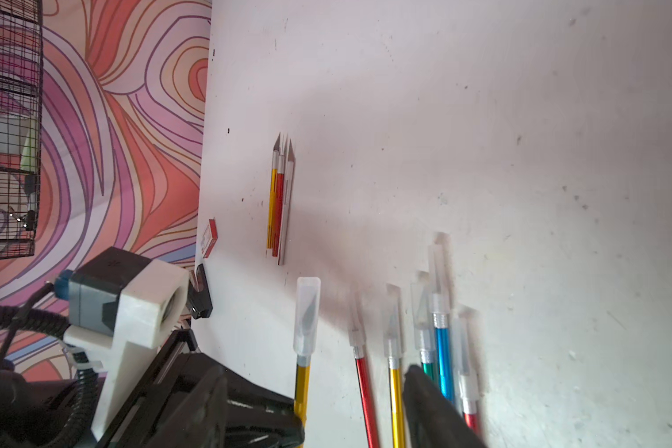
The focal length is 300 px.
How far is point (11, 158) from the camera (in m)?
0.435
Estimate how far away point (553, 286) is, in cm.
14.9
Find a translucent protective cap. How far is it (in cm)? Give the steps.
Location: (309, 282)
Edges: (304, 356), (309, 277)
Apparent span = √((309 − 304)² + (356 − 277)²) = 79 px
Real span ≈ 4.4 cm
Distance from the camera = focal length × real span ÷ apparent span = 300 × 4.4 ÷ 79 = 16.7 cm
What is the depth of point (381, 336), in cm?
23.4
